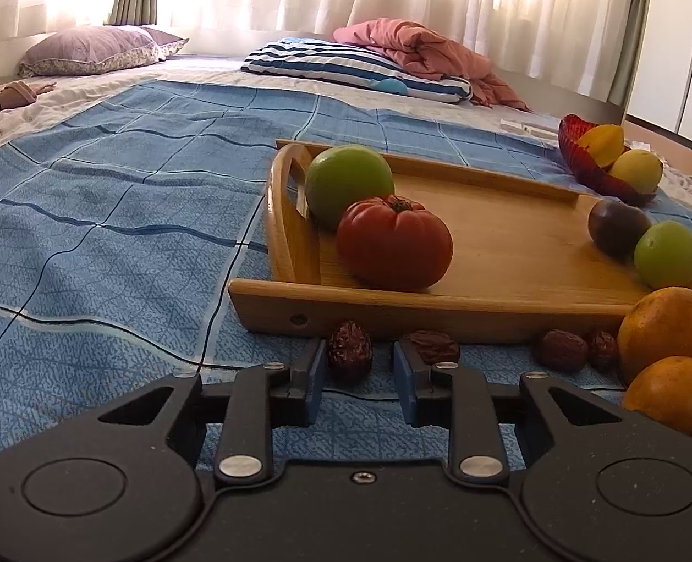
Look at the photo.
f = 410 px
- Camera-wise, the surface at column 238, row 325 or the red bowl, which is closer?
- the surface at column 238, row 325
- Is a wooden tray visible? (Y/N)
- Y
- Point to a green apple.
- column 348, row 183
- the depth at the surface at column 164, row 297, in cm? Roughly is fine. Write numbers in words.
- nineteen centimetres
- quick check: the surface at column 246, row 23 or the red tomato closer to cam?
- the red tomato
